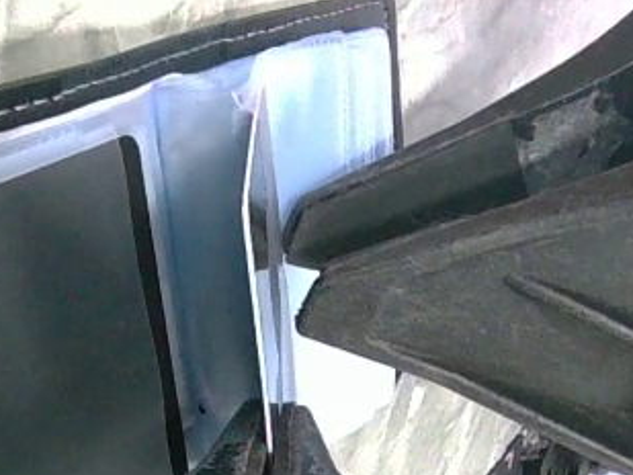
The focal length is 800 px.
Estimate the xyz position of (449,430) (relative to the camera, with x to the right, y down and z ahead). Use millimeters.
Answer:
(47, 68, 277)

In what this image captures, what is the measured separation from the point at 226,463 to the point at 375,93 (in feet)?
0.33

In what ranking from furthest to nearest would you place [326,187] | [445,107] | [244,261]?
[445,107]
[326,187]
[244,261]

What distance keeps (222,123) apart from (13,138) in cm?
3.5

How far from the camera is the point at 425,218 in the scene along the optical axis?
162mm

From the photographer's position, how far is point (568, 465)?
0.40 metres

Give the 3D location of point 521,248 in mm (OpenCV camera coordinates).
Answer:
(34, 2, 133)

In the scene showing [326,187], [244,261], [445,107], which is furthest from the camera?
[445,107]

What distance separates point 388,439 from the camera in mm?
238

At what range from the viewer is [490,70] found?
0.25 m

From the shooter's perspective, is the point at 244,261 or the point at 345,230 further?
the point at 345,230

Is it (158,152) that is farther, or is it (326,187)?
(326,187)

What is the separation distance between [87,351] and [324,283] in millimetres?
40

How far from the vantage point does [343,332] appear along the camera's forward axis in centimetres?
13.9

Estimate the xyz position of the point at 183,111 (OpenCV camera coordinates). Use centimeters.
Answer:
(-2.1, -2.0, 13.2)

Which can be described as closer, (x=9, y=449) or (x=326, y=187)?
(x=9, y=449)

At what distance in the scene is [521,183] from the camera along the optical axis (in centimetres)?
16.3

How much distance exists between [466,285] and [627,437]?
4.6 cm

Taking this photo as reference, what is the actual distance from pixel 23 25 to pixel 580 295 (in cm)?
9.8

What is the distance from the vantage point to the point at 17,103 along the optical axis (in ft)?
0.37

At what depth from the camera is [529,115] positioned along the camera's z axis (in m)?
0.16

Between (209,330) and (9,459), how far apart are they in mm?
41

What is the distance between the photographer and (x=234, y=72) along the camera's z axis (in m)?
0.14
